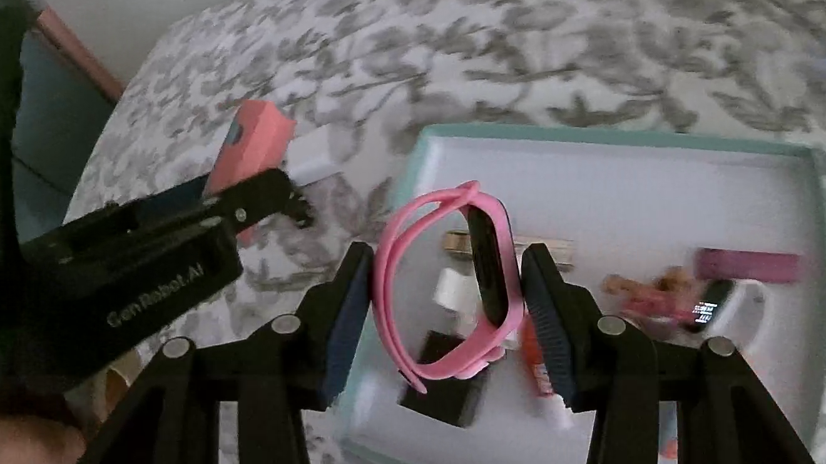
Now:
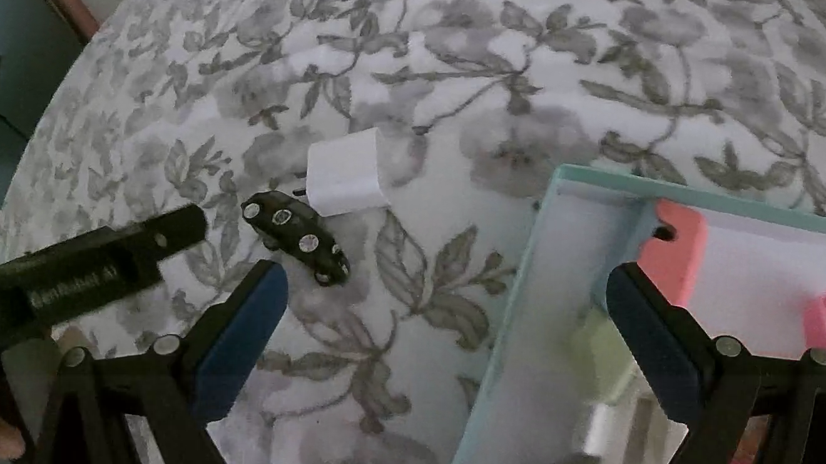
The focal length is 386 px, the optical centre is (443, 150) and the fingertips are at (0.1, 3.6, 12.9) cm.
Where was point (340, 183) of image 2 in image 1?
[307, 162]
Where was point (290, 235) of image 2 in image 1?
[278, 195]
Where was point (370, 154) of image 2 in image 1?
[324, 140]
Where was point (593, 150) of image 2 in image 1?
[468, 116]
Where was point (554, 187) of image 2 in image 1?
[425, 140]
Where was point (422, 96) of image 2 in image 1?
[358, 100]
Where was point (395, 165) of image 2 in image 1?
[344, 147]
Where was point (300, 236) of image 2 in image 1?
[287, 199]
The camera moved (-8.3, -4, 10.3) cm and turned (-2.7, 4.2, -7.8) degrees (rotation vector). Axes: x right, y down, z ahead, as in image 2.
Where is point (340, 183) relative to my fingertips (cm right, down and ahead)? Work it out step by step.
In image 1: (307, 162)
Lens distortion: too large to triangulate
Estimated depth ≈ 19.2 cm
Right of the camera ≈ -5.3 cm
Down from the camera ≈ 1.7 cm
Offset = (right, down, depth) − fingertips = (-5.3, 1.7, 19.2) − (0.1, 3.6, 12.9) = (-5.4, -1.9, 6.3) cm
Between the fingers? no
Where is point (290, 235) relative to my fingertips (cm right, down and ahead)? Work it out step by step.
In image 1: (278, 195)
Lens distortion: small
Without the rotation = (278, 195) rotated by (2.7, -4.2, 7.8) degrees = (240, 152)
Disparity in y = 152 − 235 = -83 px
Pixels from centre = 152 − 150 = 2 px
Depth = (focal length × move down − pixels from centre × move ahead) / disparity = (386 × (-4) − 2 × 10.3) / (-83) = (-1544 − 20.6) / (-83) = -1564.6 / (-83) = 18.9 cm
Right of the camera ≈ -8.0 cm
Down from the camera ≈ 4.5 cm
Offset = (right, down, depth) − fingertips = (-8.0, 4.5, 18.9) − (0.1, 3.6, 12.9) = (-8.1, 0.9, 6.0) cm
Between the fingers? no
